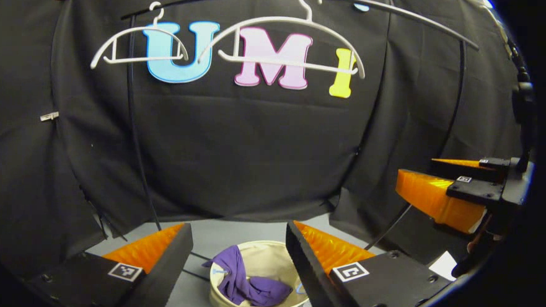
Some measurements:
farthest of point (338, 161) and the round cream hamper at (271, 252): Point (338, 161)
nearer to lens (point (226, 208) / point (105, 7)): Point (105, 7)
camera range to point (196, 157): 36.9 inches
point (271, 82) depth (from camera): 33.8 inches
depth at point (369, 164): 51.5 inches
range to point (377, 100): 44.6 inches
